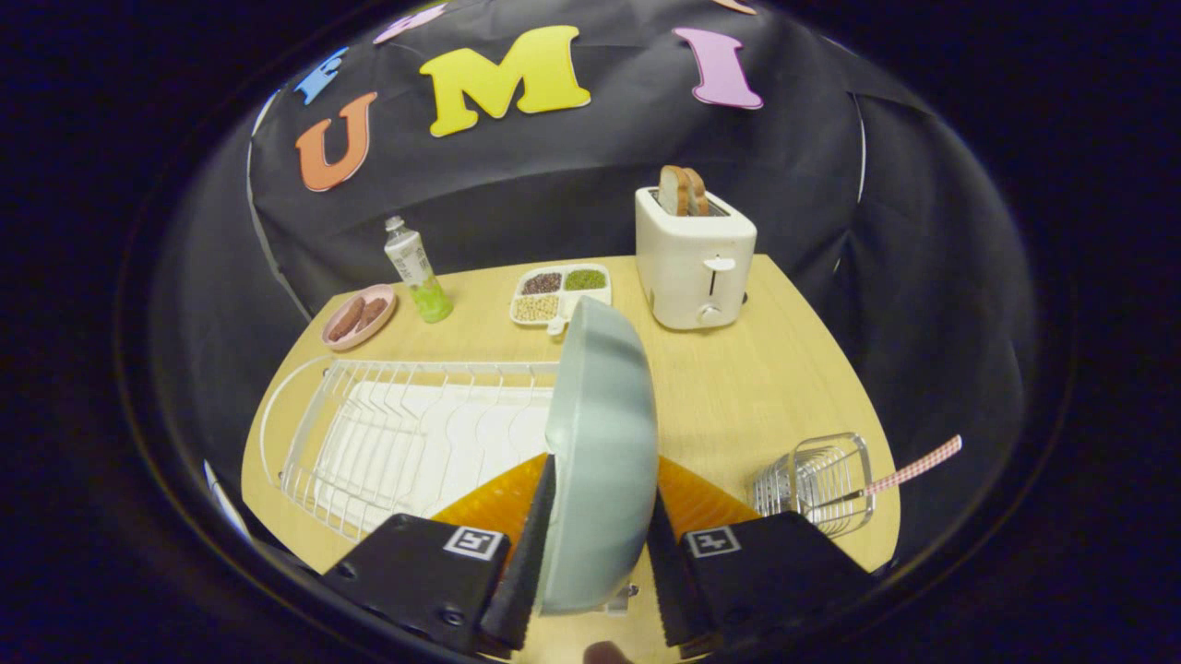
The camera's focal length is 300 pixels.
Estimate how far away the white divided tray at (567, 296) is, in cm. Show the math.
Actual size ≈ 17.2 cm
Opposite edges: (509, 305), (611, 294)
Size in the image = √((611 - 509)² + (305 - 294)²) = 103 px
Distance = focal length × actual size / size in the image = 300 × 17.2 / 103 = 50.1 cm
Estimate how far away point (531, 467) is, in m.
0.124
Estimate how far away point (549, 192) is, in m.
0.568
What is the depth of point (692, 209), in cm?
34.6
